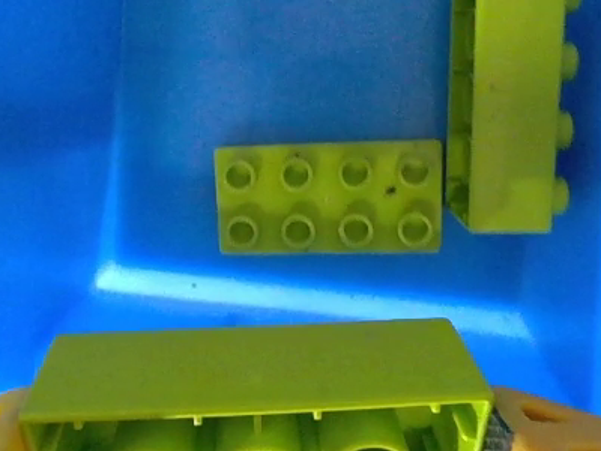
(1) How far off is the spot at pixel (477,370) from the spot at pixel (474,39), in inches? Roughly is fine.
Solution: Approx. 4 inches
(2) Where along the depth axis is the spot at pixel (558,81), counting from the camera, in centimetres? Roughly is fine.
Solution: Approx. 14 centimetres
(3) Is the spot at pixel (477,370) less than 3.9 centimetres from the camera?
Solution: No
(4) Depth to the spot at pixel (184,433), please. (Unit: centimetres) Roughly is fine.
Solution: Approx. 9 centimetres
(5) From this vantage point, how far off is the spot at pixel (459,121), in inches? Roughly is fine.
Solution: Approx. 7 inches
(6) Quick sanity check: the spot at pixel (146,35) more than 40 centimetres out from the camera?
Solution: No
